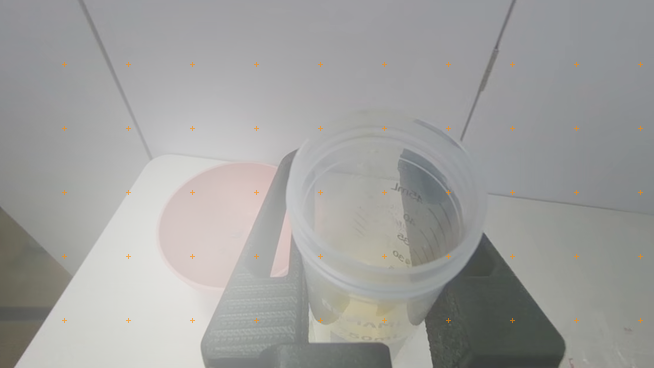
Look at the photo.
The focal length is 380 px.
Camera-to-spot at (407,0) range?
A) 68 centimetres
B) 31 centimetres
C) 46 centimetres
B
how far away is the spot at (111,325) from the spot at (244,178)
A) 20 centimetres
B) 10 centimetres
A
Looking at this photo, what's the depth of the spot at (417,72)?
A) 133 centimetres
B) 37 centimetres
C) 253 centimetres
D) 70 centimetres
B
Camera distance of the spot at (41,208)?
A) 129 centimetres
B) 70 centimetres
B
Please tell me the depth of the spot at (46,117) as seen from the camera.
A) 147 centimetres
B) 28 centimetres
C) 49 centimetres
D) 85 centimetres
C
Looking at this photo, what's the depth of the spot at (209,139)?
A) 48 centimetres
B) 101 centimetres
A
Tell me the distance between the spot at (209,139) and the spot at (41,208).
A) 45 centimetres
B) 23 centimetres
A
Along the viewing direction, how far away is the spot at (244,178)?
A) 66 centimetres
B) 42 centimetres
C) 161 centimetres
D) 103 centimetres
B
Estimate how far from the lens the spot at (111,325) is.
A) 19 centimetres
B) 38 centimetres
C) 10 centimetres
B
